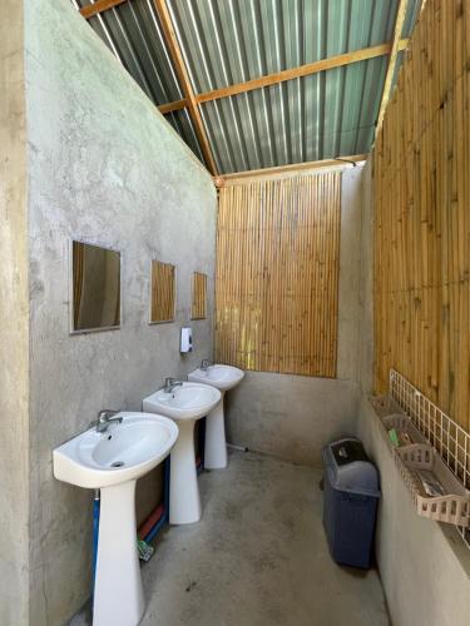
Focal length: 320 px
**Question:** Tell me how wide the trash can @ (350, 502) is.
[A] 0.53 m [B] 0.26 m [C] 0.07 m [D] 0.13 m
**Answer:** B

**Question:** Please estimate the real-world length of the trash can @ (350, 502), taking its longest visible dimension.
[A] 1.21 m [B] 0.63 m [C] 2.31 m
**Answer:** B

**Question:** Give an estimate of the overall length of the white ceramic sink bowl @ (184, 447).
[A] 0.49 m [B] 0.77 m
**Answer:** B

